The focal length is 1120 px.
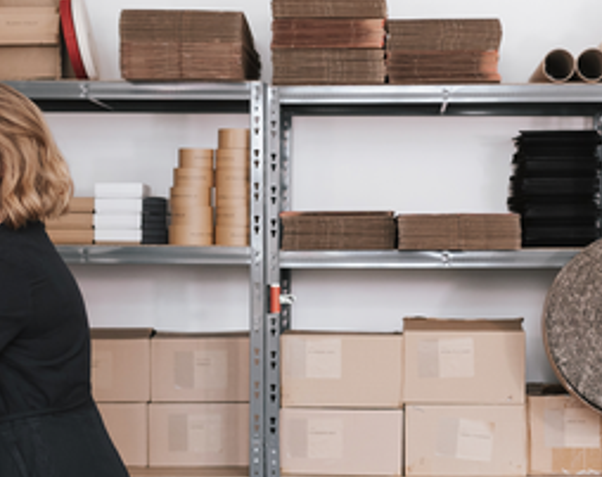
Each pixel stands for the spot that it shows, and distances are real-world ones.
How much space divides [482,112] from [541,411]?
99 cm

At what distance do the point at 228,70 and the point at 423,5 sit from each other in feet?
2.70

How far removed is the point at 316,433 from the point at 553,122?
130 cm

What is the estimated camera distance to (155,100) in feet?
10.9

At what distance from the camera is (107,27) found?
3.59 meters

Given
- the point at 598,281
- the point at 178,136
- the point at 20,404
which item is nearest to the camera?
the point at 20,404

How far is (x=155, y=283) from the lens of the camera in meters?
3.57

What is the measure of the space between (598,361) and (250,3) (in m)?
1.57

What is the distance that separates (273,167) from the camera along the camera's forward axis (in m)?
3.18

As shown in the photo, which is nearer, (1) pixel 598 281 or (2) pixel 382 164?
(1) pixel 598 281

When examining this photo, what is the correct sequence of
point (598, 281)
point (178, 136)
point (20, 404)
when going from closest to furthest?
point (20, 404) < point (598, 281) < point (178, 136)

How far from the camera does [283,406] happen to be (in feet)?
10.2

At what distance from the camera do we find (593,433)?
315cm

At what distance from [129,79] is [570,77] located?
123cm

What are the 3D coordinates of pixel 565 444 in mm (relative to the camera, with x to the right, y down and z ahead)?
(738, 578, 3149)

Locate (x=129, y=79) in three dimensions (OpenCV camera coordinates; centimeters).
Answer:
(-48, -45, 313)

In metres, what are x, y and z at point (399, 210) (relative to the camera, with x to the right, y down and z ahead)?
(0.31, -0.09, 3.61)

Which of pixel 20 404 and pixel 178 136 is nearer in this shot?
pixel 20 404

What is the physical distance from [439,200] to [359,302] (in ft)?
1.37

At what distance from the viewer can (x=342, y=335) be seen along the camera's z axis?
3133 millimetres

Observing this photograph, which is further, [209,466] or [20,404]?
[209,466]

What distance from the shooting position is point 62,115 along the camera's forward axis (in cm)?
358

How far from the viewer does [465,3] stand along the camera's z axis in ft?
11.9
